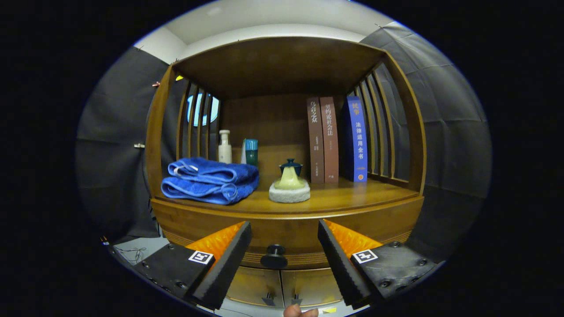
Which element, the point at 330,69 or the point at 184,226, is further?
the point at 330,69

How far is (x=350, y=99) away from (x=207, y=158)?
481 millimetres

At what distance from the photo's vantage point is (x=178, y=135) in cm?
28.9

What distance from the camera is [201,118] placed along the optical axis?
382 mm

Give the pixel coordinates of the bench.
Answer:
[343, 196]

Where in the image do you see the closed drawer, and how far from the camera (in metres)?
(288, 231), 0.171 metres

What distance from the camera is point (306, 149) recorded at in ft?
1.692

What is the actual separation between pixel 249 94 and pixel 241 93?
0.104ft

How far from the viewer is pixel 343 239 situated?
9.4 centimetres

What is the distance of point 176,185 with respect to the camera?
207 mm

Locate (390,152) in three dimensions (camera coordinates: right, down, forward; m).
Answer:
(0.241, -0.030, 0.268)

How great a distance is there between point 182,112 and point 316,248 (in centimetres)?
45.4

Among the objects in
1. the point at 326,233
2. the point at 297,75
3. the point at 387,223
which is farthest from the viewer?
the point at 297,75

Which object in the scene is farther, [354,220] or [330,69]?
[330,69]

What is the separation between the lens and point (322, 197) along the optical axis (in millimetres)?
245

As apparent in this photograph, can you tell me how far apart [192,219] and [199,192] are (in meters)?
0.054

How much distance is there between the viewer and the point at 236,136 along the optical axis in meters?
0.526

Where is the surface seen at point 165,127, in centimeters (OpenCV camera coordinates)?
(-94.7, -33.7, 79.7)

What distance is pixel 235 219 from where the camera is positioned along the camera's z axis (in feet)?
0.570
